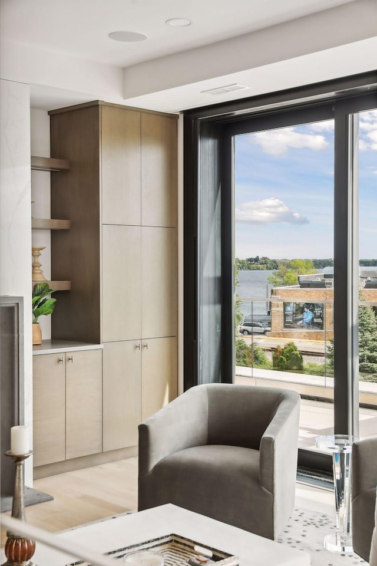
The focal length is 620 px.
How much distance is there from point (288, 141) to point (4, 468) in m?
2.32

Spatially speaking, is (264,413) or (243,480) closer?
(243,480)

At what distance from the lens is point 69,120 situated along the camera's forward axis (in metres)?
3.83

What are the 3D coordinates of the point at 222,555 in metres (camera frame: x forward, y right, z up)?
(1.70, 0.09, -0.74)

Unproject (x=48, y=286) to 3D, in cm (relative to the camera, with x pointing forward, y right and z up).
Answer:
(361, -82, -2)

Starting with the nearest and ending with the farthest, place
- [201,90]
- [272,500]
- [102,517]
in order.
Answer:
[272,500], [102,517], [201,90]

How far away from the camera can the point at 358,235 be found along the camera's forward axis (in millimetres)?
3264

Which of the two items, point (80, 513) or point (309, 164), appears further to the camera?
point (309, 164)

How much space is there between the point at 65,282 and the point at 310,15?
80.1 inches

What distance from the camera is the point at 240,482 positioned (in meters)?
2.45

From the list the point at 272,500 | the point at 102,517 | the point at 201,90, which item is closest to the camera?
the point at 272,500

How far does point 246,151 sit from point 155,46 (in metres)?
0.89

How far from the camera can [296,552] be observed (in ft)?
5.96

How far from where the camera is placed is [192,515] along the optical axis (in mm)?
2074

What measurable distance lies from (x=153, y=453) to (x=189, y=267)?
1606 millimetres

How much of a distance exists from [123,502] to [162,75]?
2.26m

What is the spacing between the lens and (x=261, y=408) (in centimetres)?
290

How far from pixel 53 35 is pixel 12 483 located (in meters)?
2.23

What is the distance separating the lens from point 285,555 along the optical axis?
1767 millimetres

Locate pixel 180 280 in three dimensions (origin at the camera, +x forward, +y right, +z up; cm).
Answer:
(408, -5, 2)

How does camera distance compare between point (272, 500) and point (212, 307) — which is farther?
point (212, 307)

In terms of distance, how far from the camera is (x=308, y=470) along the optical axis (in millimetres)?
3490

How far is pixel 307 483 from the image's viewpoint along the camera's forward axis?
3.32 meters
